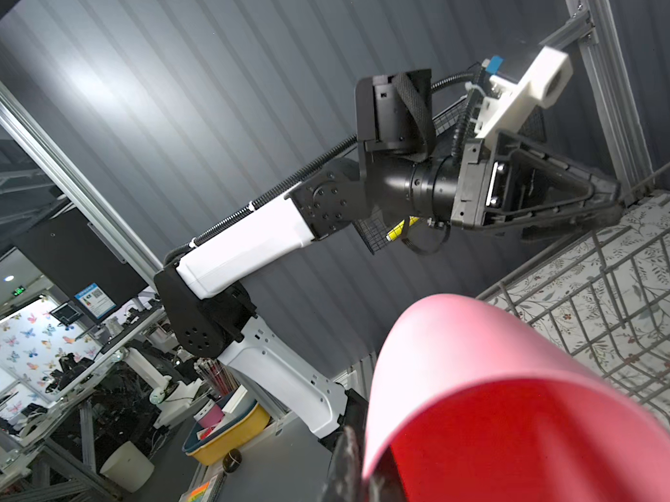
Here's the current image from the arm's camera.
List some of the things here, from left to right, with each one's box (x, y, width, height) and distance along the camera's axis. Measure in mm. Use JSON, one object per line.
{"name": "computer monitor", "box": [12, 209, 135, 114], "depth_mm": 707}
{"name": "white trash bin", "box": [100, 441, 55, 52], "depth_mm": 2568}
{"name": "yellow plastic bin", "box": [183, 396, 87, 70], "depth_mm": 832}

